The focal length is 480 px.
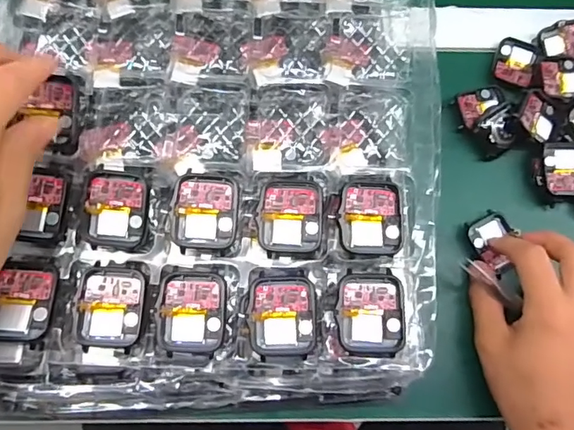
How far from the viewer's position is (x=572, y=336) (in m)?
0.30

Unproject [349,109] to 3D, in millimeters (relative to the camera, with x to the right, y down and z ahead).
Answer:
(39, -66, 300)

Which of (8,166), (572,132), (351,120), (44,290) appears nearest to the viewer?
(8,166)

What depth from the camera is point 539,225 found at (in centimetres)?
38.6

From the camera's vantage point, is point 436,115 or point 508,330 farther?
point 508,330

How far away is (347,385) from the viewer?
268 millimetres

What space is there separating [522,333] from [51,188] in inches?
12.09

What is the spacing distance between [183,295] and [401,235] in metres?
0.13

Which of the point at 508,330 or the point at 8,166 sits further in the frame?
the point at 508,330

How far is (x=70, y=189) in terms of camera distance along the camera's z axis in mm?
281

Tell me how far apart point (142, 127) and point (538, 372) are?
293 millimetres

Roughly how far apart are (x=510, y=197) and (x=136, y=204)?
0.964 feet

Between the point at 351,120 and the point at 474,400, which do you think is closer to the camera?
the point at 351,120

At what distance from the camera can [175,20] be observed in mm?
309

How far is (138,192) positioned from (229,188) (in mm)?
52

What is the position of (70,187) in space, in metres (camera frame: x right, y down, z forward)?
(-0.126, -0.016, 0.281)

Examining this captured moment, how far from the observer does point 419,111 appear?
289mm

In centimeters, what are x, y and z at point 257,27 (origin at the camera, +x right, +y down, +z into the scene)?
(-1.9, -12.2, 31.1)

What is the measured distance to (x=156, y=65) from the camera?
30.7 cm

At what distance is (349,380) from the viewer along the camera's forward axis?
267 mm

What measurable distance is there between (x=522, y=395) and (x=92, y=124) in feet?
1.06

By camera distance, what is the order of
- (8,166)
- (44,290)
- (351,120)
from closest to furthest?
1. (8,166)
2. (44,290)
3. (351,120)

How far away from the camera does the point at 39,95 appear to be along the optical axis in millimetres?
288
